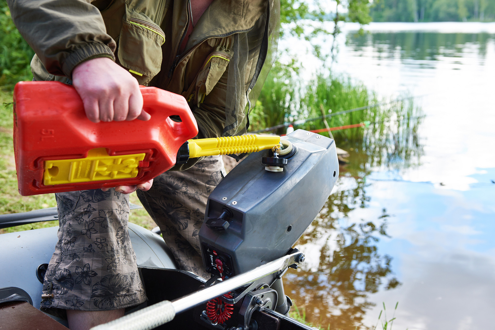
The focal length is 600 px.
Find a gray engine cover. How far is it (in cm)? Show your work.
Pixel: (268, 204)
Edge pixels: (205, 265), (334, 141)
Apparent size = √((334 - 205)² + (265 - 141)²) = 179 px
Real size ≈ 32.3 cm
Distance = focal length · real size / apparent size = 600 · 32.3 / 179 = 108.3 cm
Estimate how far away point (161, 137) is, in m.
0.938
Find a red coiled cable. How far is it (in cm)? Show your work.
Pixel: (217, 304)
Edge pixels: (219, 322), (220, 260)
Apparent size = √((220 - 219)² + (322 - 260)²) = 62 px
Real size ≈ 11.2 cm
Distance = focal length · real size / apparent size = 600 · 11.2 / 62 = 108.4 cm
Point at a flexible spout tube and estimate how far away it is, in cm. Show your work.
Pixel: (231, 144)
Edge pixels: (189, 148), (279, 140)
Apparent size = √((279 - 189)² + (148 - 140)²) = 90 px
Real size ≈ 15.7 cm
Distance = focal length · real size / apparent size = 600 · 15.7 / 90 = 104.7 cm
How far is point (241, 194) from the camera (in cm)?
107.1
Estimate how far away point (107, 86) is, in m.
0.826
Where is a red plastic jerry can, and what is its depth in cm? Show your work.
Pixel: (92, 143)
Edge pixels: (13, 142), (196, 133)
Apparent size = √((196 - 13)² + (142 - 133)²) = 183 px
Real size ≈ 27.0 cm
Distance = focal length · real size / apparent size = 600 · 27.0 / 183 = 88.5 cm
